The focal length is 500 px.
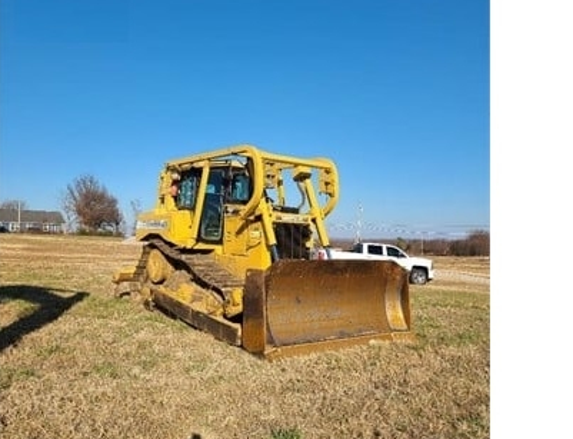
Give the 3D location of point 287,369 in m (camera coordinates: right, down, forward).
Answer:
(0.02, 1.54, 5.07)

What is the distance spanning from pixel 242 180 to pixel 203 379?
13.4 ft

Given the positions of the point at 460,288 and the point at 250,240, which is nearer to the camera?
the point at 250,240

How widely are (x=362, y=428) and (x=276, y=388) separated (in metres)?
1.06

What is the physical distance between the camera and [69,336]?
19.9 feet

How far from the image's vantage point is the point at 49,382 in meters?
4.32

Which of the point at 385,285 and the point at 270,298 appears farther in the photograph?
the point at 385,285

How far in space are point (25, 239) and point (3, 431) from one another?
123 feet

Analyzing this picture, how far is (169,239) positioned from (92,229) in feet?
135

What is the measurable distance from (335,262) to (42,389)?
366 centimetres

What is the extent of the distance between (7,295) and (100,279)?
4.62 metres

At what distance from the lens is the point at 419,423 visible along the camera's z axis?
3.87 m

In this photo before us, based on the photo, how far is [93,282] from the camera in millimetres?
12586

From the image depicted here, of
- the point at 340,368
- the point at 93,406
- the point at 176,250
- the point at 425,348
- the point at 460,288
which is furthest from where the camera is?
the point at 460,288

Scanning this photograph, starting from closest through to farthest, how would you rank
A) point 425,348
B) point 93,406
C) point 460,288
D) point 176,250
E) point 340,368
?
1. point 93,406
2. point 340,368
3. point 425,348
4. point 176,250
5. point 460,288

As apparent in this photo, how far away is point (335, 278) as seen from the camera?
6.41 metres

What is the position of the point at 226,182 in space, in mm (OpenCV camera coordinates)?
(-975, -600, 8155)

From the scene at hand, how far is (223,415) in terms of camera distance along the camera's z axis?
383cm

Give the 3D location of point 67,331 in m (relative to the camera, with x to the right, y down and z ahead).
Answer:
(-2.91, 1.48, 6.38)

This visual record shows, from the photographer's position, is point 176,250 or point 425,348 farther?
point 176,250

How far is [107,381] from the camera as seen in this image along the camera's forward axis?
449cm

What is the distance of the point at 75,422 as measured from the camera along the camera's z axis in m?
3.49

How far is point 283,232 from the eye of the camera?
729cm
